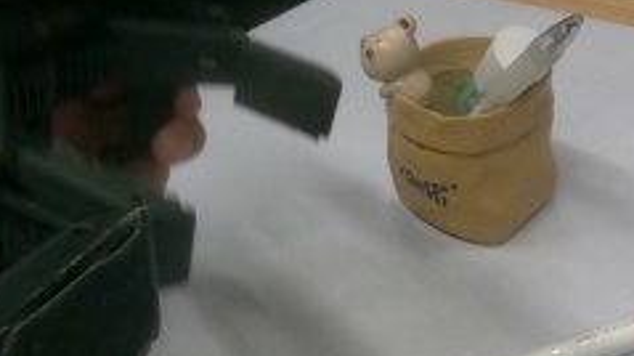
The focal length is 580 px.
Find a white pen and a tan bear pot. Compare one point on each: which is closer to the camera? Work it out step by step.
White pen: pixel (622, 338), depth ≈ 21.8 cm
Tan bear pot: pixel (476, 176), depth ≈ 25.6 cm
Depths: 21.8 < 25.6
Closer: white pen
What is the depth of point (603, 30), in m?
0.422
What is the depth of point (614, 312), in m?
0.240
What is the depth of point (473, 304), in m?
0.259
